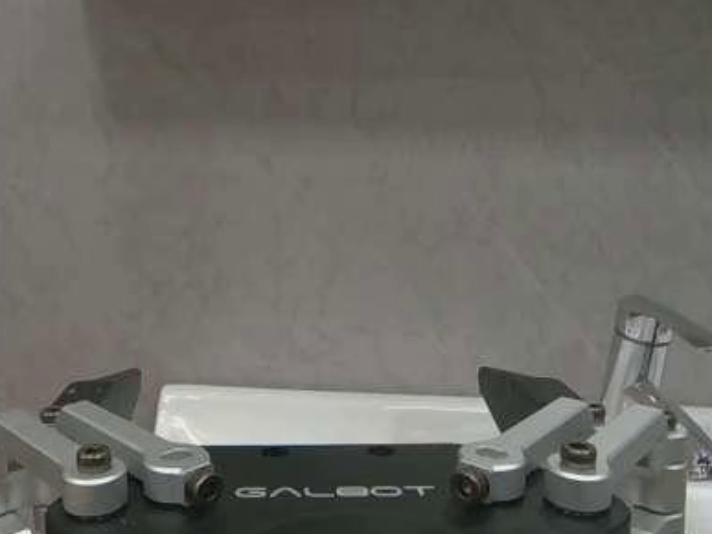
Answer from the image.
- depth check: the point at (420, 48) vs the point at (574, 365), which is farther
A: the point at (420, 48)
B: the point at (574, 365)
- B
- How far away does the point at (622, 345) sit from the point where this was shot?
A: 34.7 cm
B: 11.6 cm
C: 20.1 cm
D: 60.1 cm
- D
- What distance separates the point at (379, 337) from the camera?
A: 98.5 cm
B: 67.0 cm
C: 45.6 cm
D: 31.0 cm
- B
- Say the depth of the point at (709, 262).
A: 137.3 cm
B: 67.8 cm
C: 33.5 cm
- B
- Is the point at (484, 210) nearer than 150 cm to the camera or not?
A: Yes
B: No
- A
